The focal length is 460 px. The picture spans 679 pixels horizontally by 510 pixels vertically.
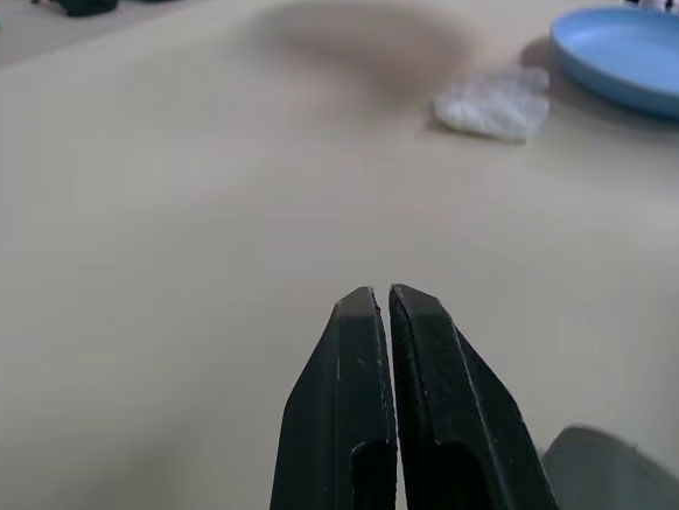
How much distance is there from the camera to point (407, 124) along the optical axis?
12.78 inches

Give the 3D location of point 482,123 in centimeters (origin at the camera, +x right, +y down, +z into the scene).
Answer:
(9.9, -9.1, 32.0)

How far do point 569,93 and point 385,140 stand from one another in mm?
165

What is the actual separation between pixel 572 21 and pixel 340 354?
0.48 metres

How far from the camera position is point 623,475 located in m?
0.16

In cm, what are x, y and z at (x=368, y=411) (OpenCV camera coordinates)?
(0.4, 2.1, 6.1)

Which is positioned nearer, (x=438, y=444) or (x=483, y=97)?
(x=438, y=444)

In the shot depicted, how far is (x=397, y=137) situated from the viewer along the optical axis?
314 mm

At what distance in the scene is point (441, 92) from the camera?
35.8cm

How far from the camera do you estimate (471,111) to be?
12.90 inches

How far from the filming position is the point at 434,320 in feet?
0.25

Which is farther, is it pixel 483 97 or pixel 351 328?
pixel 483 97

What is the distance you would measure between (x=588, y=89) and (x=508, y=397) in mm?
376

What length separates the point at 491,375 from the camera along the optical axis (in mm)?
69

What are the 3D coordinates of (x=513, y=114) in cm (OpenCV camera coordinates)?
(12.4, -10.0, 32.8)

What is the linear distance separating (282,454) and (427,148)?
0.887 ft

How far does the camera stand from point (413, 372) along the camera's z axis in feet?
0.22

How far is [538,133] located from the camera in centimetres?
31.9

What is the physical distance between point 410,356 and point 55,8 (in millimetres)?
597
